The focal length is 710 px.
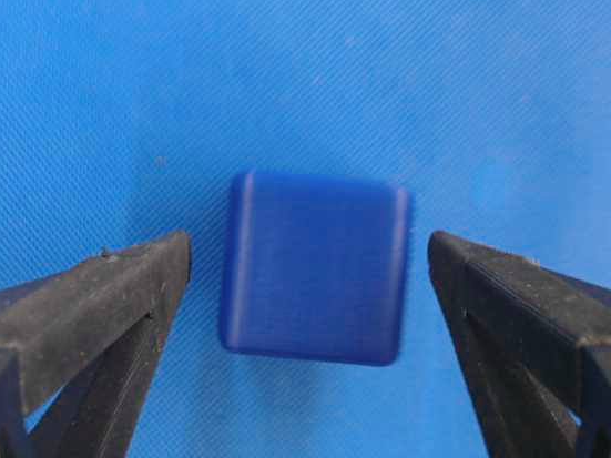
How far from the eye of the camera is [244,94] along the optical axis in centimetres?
17.9

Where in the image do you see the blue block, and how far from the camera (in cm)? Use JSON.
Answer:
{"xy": [315, 266], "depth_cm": 14.6}

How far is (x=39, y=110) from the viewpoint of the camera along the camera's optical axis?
176 millimetres

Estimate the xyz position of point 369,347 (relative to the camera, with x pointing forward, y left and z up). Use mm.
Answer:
(146, -13, -25)

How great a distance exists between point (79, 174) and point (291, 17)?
0.220 feet

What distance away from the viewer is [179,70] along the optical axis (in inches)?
7.02

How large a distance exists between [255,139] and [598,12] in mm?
97

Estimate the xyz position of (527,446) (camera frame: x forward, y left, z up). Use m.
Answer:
(0.122, -0.038, -0.037)

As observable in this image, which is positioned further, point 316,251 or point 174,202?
point 174,202

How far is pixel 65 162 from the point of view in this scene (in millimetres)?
177

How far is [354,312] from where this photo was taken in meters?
0.15

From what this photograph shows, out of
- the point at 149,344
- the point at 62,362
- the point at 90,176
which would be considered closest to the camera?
the point at 62,362

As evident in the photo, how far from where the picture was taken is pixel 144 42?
178 millimetres

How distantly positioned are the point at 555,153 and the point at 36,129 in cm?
13.4

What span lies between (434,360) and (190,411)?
6.5 centimetres

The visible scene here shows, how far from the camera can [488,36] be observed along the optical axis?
18.3 cm

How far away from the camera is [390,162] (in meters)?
0.18

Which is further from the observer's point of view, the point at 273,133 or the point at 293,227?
the point at 273,133
